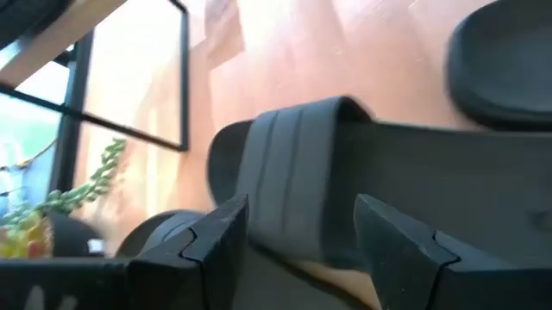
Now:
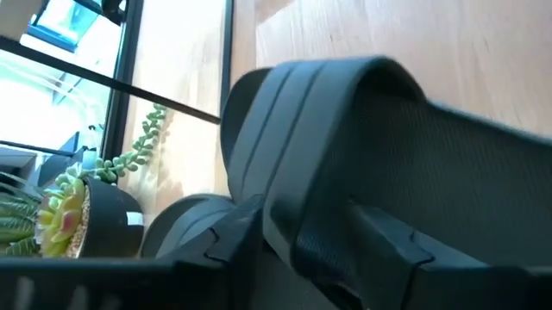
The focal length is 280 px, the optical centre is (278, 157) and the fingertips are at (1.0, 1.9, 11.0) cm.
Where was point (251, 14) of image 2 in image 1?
[204, 61]
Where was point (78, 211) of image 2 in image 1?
[40, 241]
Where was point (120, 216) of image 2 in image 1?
[83, 243]
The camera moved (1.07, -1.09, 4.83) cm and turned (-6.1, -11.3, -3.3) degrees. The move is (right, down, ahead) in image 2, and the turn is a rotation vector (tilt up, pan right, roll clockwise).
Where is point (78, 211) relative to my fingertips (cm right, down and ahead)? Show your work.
Same point in image 1: (40, 241)
Lens distortion: small
Corrected for the turn = (40, 241) rotated by (6.1, 11.3, 3.3) degrees = (123, 191)
Shift in x = 123 - 78 = 45 px
Pixels from centre = 123 - 278 = -155 px
Depth = (focal length * move right - pixels from centre * move ahead) / shift = (280 * 1.07 - (-155) * 4.83) / 45 = (299.6 - (-748.65)) / 45 = 1048.25 / 45 = 23.3 cm
Right of the camera: about -16.9 cm
Down from the camera: about 4.5 cm
From the fingertips = (right, down, depth) - fingertips = (-16.9, 4.5, 23.3) - (1.0, 1.9, 11.0) = (-17.9, 2.6, 12.3) cm
Would the fingertips close on that exact spot? no
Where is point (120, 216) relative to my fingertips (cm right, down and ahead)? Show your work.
Same point in image 1: (83, 243)
Lens distortion: small
Corrected for the turn = (83, 243) rotated by (6.1, 11.3, 3.3) degrees = (156, 196)
Shift in x = 156 - 120 = 36 px
Pixels from centre = 156 - 278 = -122 px
Depth = (focal length * move right - pixels from centre * move ahead) / shift = (280 * 1.07 - (-122) * 4.83) / 36 = (299.6 - (-589.26)) / 36 = 888.86 / 36 = 24.7 cm
Right of the camera: about -14.1 cm
Down from the camera: about 5.3 cm
From the fingertips = (right, down, depth) - fingertips = (-14.1, 5.3, 24.7) - (1.0, 1.9, 11.0) = (-15.1, 3.4, 13.7) cm
Would the fingertips close on that exact spot? no
